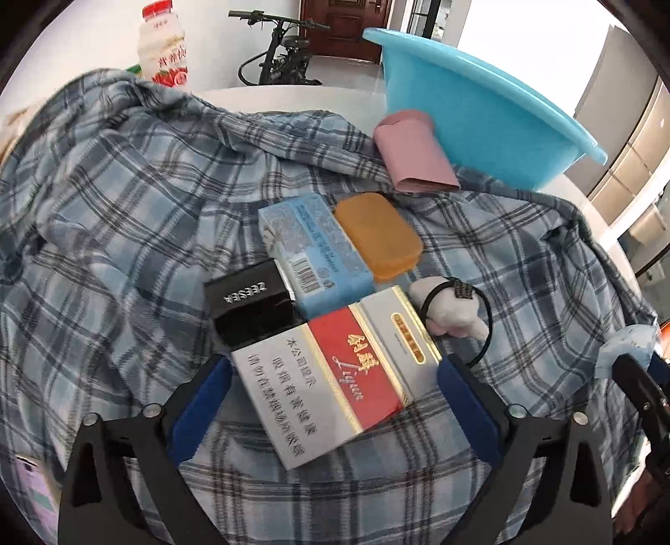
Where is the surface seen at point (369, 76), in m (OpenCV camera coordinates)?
(0.409, -2.470, 2.338)

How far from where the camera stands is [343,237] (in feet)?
0.48

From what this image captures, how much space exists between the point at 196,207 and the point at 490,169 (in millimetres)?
251

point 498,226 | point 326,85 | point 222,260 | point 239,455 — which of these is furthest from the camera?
point 326,85

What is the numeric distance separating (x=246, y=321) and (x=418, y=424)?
0.10 m

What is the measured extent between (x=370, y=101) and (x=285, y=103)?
0.12m

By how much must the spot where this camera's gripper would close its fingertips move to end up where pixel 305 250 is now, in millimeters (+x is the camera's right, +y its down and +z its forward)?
(-15, -53, 7)

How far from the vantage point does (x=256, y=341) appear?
0.12 metres

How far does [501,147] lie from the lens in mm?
161

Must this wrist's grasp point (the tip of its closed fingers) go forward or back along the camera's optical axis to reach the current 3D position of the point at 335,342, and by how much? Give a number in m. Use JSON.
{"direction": "back", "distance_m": 0.022}

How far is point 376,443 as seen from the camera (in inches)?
4.21

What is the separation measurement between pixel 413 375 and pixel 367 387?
0.073 feet

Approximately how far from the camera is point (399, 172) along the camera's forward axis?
16.3 centimetres

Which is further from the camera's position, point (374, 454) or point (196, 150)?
point (196, 150)

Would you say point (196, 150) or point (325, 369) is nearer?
point (325, 369)

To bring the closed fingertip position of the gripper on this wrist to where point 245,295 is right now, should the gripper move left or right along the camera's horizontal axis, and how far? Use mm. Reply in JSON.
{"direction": "left", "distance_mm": 41}

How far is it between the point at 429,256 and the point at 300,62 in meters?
1.82

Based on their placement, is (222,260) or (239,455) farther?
(222,260)

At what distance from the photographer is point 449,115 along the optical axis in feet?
0.54

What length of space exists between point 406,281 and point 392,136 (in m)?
0.11

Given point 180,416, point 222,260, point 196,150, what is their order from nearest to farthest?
point 180,416 < point 222,260 < point 196,150

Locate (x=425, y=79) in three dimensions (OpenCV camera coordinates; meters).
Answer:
(0.074, -0.166, 0.151)

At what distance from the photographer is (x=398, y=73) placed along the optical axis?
0.571 ft

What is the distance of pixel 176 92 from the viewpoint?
0.561 feet

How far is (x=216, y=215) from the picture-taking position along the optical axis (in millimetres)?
163

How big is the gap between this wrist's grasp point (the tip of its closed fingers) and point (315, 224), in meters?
0.07

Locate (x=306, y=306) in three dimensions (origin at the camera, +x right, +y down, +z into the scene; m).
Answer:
(-0.014, 0.011, 0.124)
